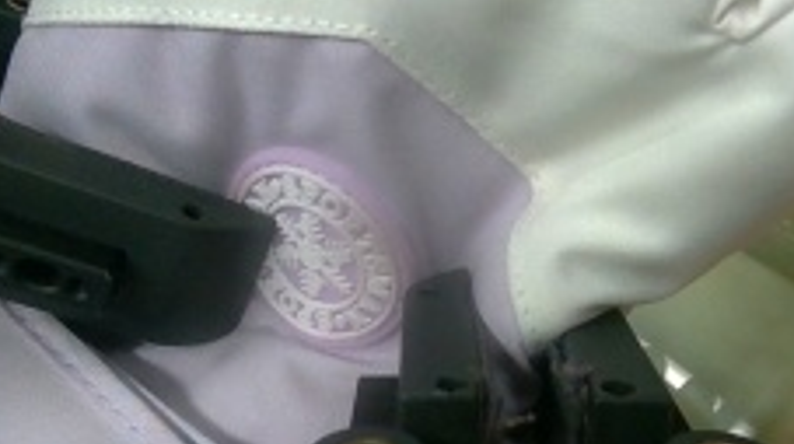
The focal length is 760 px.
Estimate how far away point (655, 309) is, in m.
0.26
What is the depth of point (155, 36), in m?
0.08
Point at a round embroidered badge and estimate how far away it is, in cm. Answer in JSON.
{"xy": [330, 270], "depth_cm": 9.6}
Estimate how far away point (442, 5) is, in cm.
8.0
